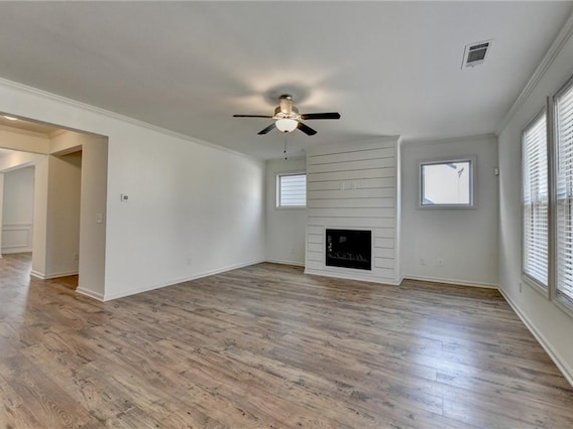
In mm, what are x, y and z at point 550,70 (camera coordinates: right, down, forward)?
(2348, -1278, 2343)

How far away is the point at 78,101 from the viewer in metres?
3.61

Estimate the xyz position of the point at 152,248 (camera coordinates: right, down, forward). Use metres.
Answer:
(-2.20, 0.56, 4.64)

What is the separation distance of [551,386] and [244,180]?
5826mm

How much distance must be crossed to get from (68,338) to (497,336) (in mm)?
4335

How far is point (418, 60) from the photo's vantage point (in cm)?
246

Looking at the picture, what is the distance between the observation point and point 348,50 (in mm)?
2342

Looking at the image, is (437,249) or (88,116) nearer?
(88,116)

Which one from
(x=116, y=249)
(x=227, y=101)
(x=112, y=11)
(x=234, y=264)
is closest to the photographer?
(x=112, y=11)

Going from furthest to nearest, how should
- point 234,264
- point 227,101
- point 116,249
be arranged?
point 234,264
point 116,249
point 227,101

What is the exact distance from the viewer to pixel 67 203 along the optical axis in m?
5.66

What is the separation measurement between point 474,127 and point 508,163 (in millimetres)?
804

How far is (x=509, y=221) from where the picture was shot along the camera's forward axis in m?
3.79

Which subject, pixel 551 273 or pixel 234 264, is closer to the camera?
pixel 551 273

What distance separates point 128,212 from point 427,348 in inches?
171

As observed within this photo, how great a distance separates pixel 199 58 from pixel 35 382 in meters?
2.89

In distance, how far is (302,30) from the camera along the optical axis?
6.95 feet

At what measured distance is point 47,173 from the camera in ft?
17.9

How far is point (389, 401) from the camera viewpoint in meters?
1.81

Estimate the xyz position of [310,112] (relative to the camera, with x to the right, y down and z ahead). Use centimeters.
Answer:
(33, -140, 375)

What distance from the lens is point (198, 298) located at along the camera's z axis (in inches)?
162

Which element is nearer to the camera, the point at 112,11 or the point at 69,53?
the point at 112,11

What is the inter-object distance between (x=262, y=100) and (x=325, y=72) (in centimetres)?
97
